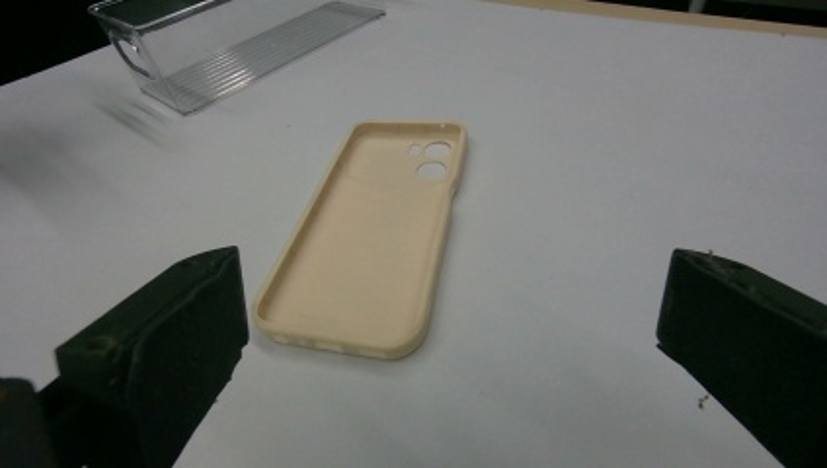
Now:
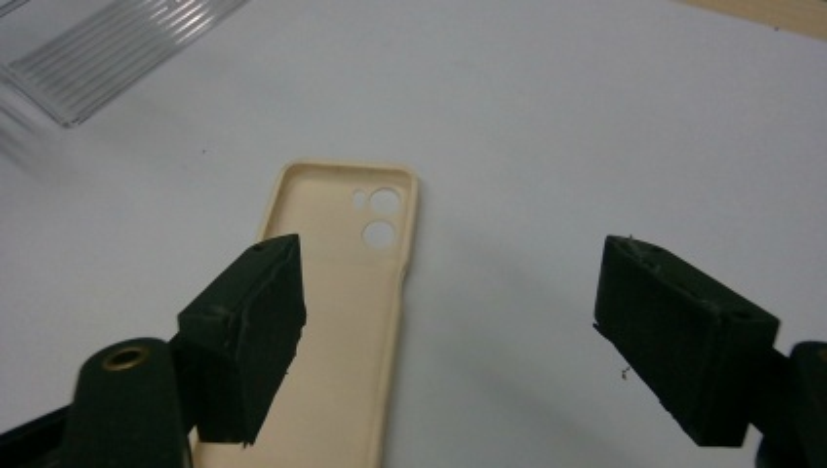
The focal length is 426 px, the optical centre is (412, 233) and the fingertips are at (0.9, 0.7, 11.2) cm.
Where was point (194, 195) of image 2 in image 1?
[277, 151]
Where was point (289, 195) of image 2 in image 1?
[356, 148]
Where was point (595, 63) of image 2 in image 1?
[624, 64]
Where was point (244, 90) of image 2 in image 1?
[326, 88]
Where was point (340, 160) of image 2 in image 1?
[401, 121]
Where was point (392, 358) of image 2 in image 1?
[440, 248]
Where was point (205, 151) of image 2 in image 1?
[290, 125]
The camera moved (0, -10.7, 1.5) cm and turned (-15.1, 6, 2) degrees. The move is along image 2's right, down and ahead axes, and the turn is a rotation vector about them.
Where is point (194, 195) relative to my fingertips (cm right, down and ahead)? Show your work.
Match in image 1: (277, 151)
Lens distortion: small
With the camera's turn undone = (277, 151) rotated by (15.1, -6, -2) degrees = (205, 25)
Parallax in y = 25 - 195 = -170 px
Pixels from centre = 25 - 233 = -208 px
Depth = (focal length * move down - pixels from centre * move ahead) / parallax = (426 * (-10.7) - (-208) * 1.5) / (-170) = (-4558.2 - (-312)) / (-170) = -4246.2 / (-170) = 25.0 cm
Right of the camera = (x - centre x) * depth / focal length = (194 - 412) * 25.0 / 426 = -12.8 cm
Down from the camera = (y - centre y) * depth / focal length = (195 - 233) * 25.0 / 426 = -2.2 cm
Offset = (right, down, depth) - fingertips = (-12.8, -2.2, 25.0) - (0.9, 0.7, 11.2) = (-13.7, -2.9, 13.8) cm
If I closed now, would that point be between the fingertips? no
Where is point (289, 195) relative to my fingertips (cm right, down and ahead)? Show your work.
Match in image 1: (356, 148)
Lens distortion: small
With the camera's turn undone = (356, 148) rotated by (15.1, -6, -2) degrees = (296, 21)
Parallax in y = 21 - 195 = -174 px
Pixels from centre = 21 - 233 = -212 px
Depth = (focal length * move down - pixels from centre * move ahead) / parallax = (426 * (-10.7) - (-212) * 1.5) / (-174) = (-4558.2 - (-318)) / (-174) = -4240.2 / (-174) = 24.4 cm
Right of the camera = (x - centre x) * depth / focal length = (289 - 412) * 24.4 / 426 = -7.0 cm
Down from the camera = (y - centre y) * depth / focal length = (195 - 233) * 24.4 / 426 = -2.2 cm
Offset = (right, down, depth) - fingertips = (-7.0, -2.2, 24.4) - (0.9, 0.7, 11.2) = (-7.9, -2.9, 13.2) cm
If I closed now, would that point be between the fingertips? no
